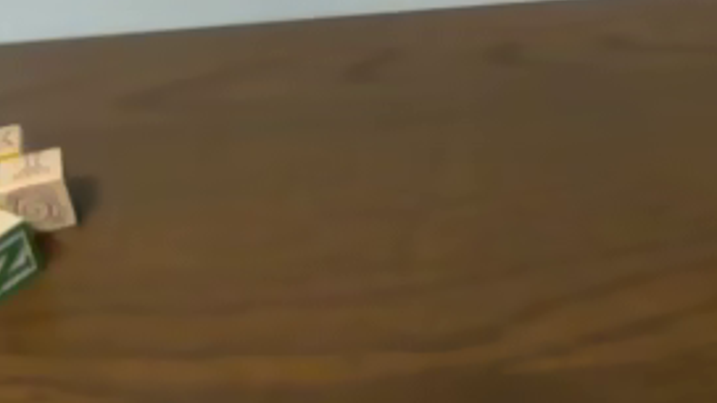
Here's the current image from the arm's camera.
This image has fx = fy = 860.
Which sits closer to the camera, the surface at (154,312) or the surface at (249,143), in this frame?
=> The surface at (154,312)
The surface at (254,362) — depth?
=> 34.0 cm
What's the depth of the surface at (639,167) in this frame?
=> 42.6 cm
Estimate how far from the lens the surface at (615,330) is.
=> 33.5 cm
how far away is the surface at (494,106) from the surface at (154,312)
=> 22.4 cm
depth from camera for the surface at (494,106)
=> 48.4 cm
